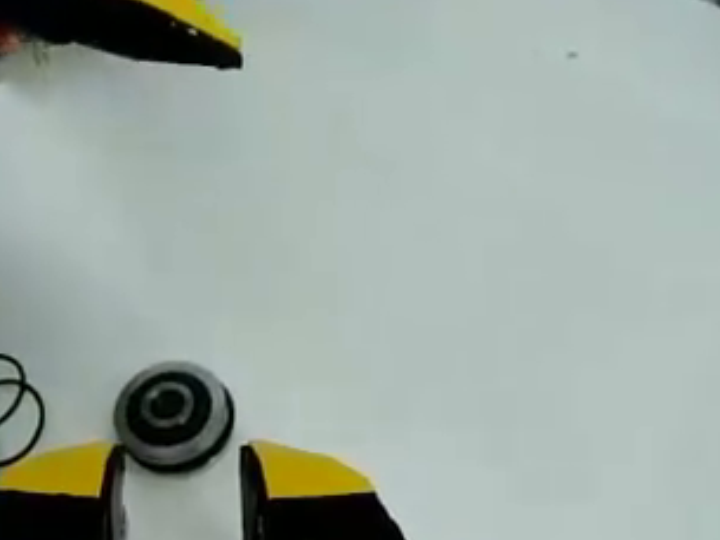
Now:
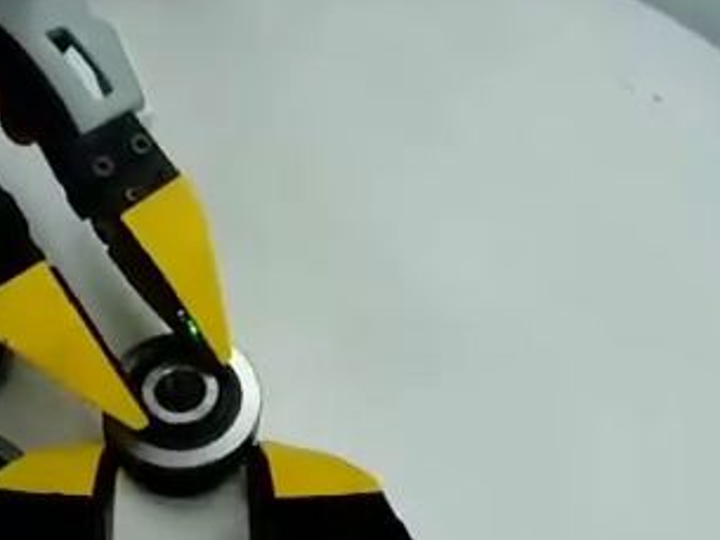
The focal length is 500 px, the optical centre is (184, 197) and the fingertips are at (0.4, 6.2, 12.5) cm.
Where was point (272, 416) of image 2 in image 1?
[254, 419]
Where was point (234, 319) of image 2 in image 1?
[207, 337]
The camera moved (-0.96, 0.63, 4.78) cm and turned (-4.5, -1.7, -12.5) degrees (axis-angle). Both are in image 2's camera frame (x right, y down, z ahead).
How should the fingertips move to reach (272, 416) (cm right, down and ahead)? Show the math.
Same point in image 1: (254, 419)
Lens distortion: too large to triangulate
Depth: about 13.3 cm
Right of the camera: about 2.6 cm
Down from the camera: about 6.3 cm
From the fingertips = (right, down, depth) - fingertips = (2.6, 6.3, 13.3) - (0.4, 6.2, 12.5) = (2.2, 0.1, 0.8) cm
Between the fingers? maybe
